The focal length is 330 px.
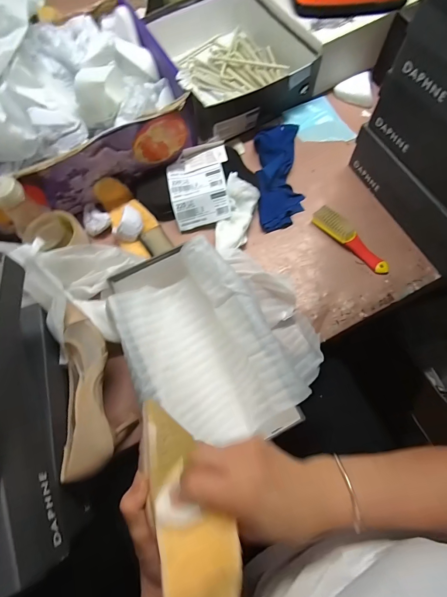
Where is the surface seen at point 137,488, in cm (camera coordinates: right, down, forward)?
(-7.5, 16.5, 28.4)

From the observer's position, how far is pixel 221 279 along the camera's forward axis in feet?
1.53

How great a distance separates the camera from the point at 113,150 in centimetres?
53.4

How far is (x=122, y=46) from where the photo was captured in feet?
1.88

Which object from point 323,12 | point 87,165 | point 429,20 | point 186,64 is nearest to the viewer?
point 429,20

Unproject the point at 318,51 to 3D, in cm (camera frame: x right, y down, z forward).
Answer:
(17.8, -46.4, 61.4)

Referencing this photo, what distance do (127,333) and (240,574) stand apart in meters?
0.28

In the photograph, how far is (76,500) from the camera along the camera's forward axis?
0.41 metres

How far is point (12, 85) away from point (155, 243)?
339mm

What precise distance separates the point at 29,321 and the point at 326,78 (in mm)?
711

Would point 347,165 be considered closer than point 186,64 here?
Yes

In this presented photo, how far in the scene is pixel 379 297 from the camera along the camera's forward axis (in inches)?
21.21

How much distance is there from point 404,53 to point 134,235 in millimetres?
469

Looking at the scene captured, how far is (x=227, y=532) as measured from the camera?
245 mm

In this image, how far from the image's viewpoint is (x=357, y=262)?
567 mm

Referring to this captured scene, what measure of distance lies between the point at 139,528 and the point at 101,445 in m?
0.16

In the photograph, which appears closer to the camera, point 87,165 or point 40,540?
point 40,540

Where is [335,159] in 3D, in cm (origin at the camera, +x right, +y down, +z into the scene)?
(22.1, -27.4, 64.4)

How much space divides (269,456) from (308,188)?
0.51 m

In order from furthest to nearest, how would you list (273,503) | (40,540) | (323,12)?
(323,12)
(40,540)
(273,503)

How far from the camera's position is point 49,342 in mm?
460

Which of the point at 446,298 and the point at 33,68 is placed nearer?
the point at 33,68

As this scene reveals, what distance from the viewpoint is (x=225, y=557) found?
23.7 centimetres
